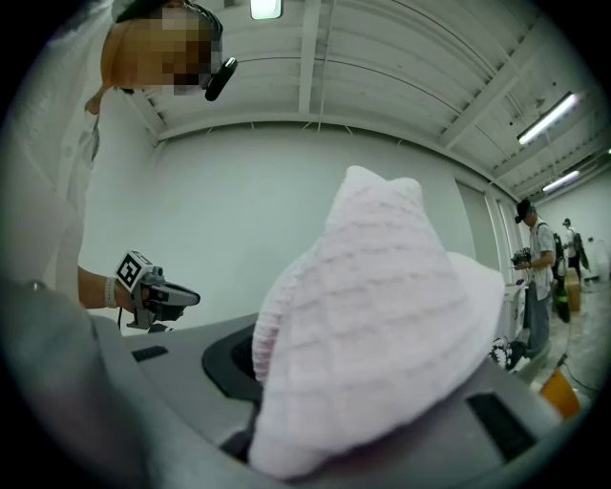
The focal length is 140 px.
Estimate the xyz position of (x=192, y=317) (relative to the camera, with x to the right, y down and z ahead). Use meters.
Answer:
(-0.881, 0.581, 0.854)

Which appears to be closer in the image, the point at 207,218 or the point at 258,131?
the point at 207,218

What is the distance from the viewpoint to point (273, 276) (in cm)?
99.7

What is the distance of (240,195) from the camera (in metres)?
1.138

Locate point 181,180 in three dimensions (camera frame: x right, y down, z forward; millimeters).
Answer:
(-1311, -641, 1154)

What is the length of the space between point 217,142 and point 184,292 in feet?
5.864

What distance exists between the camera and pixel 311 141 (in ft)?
4.363

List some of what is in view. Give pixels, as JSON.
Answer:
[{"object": "pink cloth", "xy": [372, 324]}]

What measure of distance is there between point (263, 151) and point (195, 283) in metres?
1.341

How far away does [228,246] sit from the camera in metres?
1.026

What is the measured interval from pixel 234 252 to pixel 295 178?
0.802 metres

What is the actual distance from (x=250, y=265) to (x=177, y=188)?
1170mm

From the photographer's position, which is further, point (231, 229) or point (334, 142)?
point (334, 142)

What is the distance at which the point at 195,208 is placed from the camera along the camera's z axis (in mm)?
1086

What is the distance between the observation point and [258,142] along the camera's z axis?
1.298m

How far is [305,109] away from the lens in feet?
3.711

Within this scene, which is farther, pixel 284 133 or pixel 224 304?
pixel 284 133

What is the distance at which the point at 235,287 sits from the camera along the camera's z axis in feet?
3.132
